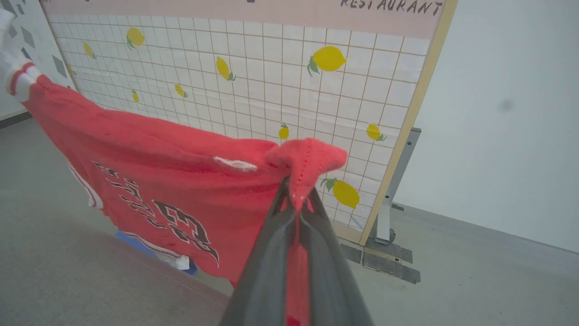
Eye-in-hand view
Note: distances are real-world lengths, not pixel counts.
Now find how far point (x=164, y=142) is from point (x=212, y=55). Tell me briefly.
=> The 3D distance between point (x=212, y=55) and point (x=164, y=142) comes to 53.1 cm.
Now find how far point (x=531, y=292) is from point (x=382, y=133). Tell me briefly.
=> The 3D distance between point (x=382, y=133) and point (x=531, y=292) comes to 71.1 cm.
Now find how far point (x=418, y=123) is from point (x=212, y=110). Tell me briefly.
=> The 3D distance between point (x=212, y=110) and point (x=418, y=123) comes to 62.1 cm.
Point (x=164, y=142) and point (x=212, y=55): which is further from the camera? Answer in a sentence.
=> Of point (x=164, y=142) and point (x=212, y=55), the more distant from the viewpoint is point (x=212, y=55).
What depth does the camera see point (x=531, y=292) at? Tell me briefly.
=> The image puts point (x=531, y=292) at a depth of 64.4 cm.
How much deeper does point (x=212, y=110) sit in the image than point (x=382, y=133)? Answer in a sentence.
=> From the camera, point (x=212, y=110) is more distant than point (x=382, y=133) by 16.9 cm.
